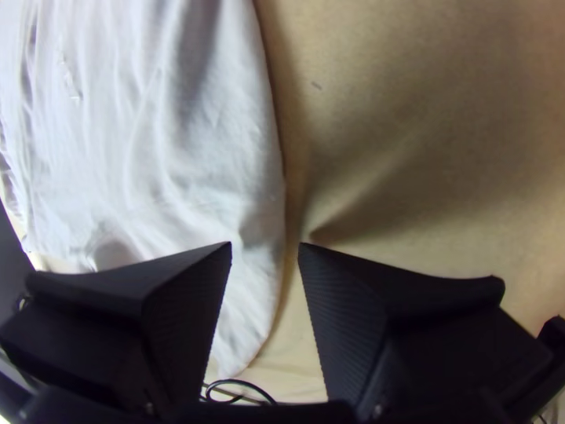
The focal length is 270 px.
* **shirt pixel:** <205, 173>
